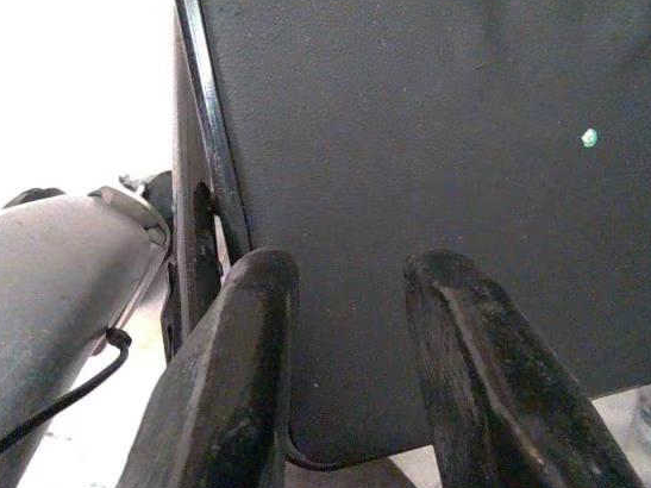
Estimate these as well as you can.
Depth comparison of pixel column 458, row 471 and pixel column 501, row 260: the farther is pixel column 501, row 260.
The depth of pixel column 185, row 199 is 265 millimetres.
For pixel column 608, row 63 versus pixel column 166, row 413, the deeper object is pixel column 608, row 63.
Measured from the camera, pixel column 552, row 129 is 262 millimetres away.
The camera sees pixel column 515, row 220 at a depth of 270 millimetres.
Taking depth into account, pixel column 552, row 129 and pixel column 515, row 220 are 54 millimetres apart.
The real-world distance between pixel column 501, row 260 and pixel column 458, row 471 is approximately 217 millimetres.
